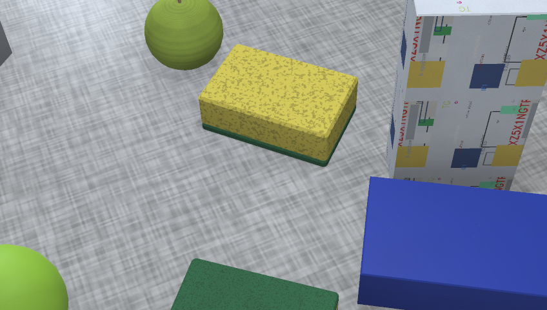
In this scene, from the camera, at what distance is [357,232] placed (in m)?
0.519

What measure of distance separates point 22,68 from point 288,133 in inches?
9.56

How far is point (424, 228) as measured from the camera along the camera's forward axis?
0.476 m

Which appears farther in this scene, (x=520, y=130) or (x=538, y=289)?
(x=520, y=130)

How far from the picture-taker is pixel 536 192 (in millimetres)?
537

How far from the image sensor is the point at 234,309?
44.1cm

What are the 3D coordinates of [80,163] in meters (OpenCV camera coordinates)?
(-0.142, 0.006, 0.566)

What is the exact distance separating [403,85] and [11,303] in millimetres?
261

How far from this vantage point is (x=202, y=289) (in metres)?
0.451

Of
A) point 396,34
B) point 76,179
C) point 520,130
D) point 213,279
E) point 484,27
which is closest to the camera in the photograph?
point 484,27

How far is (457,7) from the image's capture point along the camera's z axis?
0.422 meters

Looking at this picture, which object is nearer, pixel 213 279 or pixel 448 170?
pixel 213 279

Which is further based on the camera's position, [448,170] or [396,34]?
[396,34]

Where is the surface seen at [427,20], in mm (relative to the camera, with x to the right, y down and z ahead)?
(85, -74, 421)

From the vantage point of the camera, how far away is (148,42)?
0.601 meters

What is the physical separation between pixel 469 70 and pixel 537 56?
0.038 meters

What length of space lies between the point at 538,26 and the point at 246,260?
232mm

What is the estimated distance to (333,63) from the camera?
629 millimetres

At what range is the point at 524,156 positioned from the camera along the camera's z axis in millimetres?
558

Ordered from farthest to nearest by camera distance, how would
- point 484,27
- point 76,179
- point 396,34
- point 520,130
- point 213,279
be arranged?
1. point 396,34
2. point 76,179
3. point 520,130
4. point 213,279
5. point 484,27

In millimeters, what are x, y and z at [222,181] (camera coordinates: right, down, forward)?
(-36, 19, 551)

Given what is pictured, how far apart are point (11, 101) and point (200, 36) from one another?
0.527 ft

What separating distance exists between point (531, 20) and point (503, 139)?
0.098m
